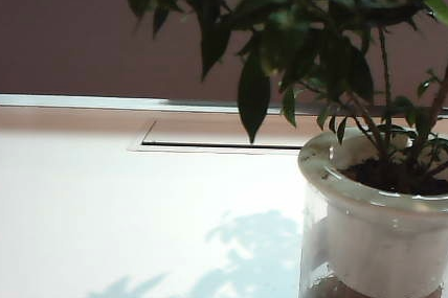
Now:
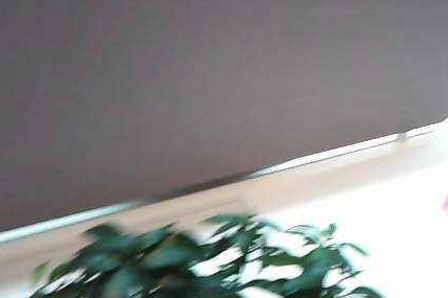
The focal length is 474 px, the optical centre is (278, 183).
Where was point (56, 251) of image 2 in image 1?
[228, 124]
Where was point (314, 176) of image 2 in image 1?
out of view
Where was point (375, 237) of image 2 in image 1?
out of view
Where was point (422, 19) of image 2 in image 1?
out of view
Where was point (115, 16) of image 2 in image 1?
out of view
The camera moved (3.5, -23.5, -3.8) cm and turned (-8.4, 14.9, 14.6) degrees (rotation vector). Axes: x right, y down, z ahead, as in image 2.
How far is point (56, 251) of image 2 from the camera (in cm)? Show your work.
In image 1: (228, 124)
Lens distortion: small
Without the rotation = (228, 124) rotated by (8.4, -14.9, -14.6) degrees = (70, 78)
Parallax in y = 78 - 251 = -173 px
Pixels from centre = 78 - 183 = -105 px
Depth = (focal length * move down - pixels from centre * move ahead) / parallax = (474 * (-23.5) - (-105) * (-3.8)) / (-173) = (-11139 - 399) / (-173) = -11538 / (-173) = 66.7 cm
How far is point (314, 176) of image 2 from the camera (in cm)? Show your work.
In image 1: out of view, so can't triangulate
Depth by eye: about 78.9 cm
